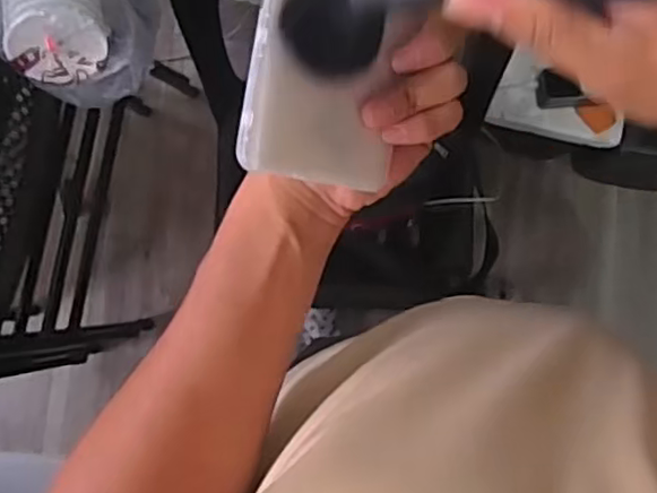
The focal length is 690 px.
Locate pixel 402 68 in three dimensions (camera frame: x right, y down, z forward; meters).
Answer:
(0.038, -0.091, 0.343)

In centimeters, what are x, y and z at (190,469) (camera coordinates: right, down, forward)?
(-6.5, 10.8, 35.8)

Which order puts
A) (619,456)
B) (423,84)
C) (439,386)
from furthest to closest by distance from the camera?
(423,84) → (439,386) → (619,456)

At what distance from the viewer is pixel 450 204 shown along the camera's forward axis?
3.236 ft

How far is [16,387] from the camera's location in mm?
1375

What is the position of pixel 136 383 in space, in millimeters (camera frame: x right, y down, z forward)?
(-99, 71, 389)

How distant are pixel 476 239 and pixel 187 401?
724 mm

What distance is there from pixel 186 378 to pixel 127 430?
0.037 m

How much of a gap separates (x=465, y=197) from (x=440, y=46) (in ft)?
2.207

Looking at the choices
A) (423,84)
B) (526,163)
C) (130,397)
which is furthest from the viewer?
(526,163)

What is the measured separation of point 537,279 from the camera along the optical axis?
142.7cm

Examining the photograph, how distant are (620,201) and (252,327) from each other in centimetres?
118.7

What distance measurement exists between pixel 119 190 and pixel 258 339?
884 mm

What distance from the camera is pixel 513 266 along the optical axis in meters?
1.426

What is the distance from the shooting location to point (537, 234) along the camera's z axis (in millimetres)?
1412

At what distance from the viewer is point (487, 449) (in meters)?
0.247

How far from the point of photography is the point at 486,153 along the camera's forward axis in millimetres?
1226

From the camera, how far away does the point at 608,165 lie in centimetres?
122.6

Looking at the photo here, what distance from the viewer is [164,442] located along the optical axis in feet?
1.213

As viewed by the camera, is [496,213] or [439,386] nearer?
[439,386]

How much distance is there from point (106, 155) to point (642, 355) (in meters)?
1.116

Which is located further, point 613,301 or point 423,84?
point 613,301

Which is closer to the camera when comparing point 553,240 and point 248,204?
point 248,204
